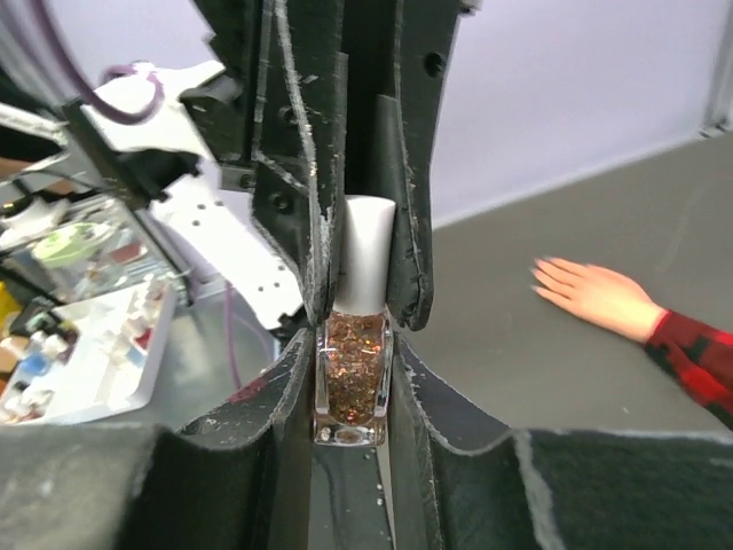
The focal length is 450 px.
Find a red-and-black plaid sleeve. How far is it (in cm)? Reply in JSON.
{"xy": [693, 352], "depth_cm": 46.9}
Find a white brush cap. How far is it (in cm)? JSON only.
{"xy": [370, 214], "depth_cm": 11.4}
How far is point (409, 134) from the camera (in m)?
0.128
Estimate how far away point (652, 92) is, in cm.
76.4
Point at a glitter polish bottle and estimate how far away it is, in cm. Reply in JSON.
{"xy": [355, 337], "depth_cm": 11.7}
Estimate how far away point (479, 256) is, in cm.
72.3
